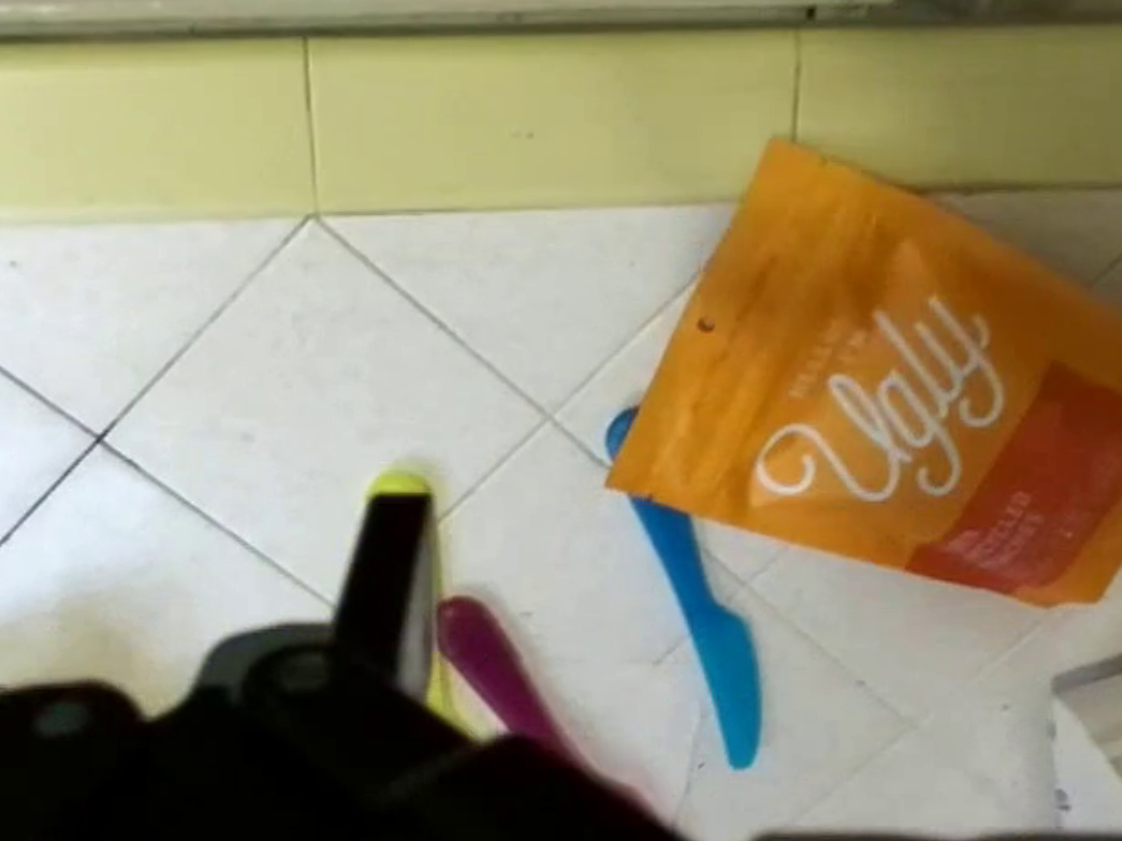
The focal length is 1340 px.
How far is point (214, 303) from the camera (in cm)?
42.9
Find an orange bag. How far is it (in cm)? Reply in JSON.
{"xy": [918, 415], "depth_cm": 45.1}
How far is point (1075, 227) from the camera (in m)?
0.455
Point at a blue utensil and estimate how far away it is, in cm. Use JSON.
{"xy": [716, 628], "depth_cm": 50.3}
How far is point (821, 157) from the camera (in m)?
0.425
